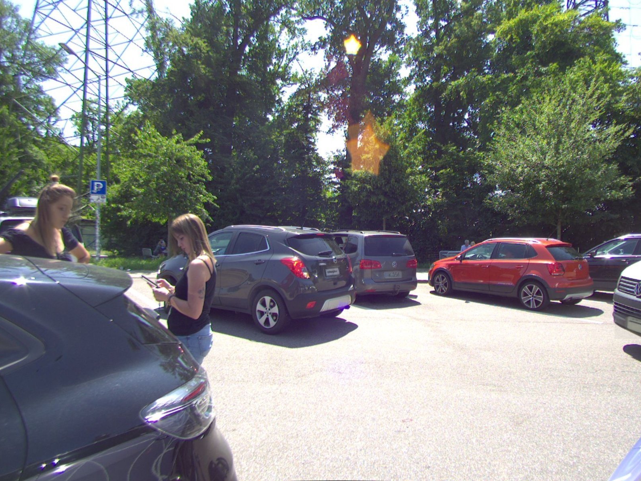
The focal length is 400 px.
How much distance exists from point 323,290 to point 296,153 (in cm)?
2105

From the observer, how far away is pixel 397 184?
57.1 ft

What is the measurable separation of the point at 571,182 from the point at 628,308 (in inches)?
475

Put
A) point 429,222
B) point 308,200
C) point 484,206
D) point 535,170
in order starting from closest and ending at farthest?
point 535,170 → point 484,206 → point 429,222 → point 308,200

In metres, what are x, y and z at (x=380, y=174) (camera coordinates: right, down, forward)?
(2.72, -2.86, 17.77)

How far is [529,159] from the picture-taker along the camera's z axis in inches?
697

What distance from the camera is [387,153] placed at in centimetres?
1872

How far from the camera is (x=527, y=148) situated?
17.2 metres

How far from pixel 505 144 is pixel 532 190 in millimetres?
4931

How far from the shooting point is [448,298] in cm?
951

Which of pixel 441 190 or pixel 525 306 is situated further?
pixel 441 190

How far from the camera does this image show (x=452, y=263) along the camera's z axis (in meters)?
9.97

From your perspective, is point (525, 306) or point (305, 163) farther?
point (305, 163)

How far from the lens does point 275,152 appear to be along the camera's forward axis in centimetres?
2872

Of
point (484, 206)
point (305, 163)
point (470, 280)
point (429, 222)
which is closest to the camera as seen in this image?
point (470, 280)

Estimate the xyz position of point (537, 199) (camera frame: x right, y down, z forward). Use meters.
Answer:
(9.89, -1.79, 17.64)

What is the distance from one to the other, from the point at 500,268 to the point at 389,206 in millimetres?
9676

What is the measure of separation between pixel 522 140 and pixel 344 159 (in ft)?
37.7

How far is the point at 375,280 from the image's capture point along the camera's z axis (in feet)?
28.4

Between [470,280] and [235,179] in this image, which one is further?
[235,179]

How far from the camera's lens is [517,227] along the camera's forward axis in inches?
886

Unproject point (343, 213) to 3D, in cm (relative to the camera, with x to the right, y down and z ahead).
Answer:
(158, -177, 2647)

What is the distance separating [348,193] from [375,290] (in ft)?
35.7
